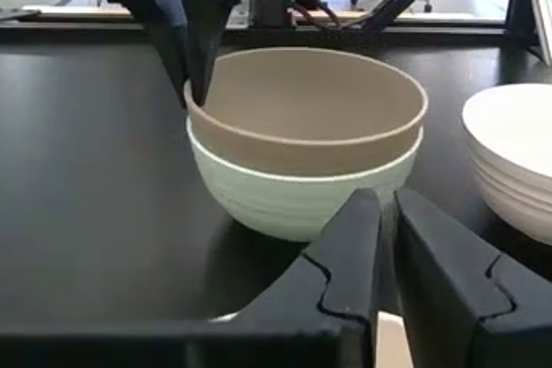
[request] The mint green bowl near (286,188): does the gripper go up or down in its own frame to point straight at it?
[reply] down
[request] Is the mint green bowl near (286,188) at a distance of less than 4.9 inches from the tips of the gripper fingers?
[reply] no
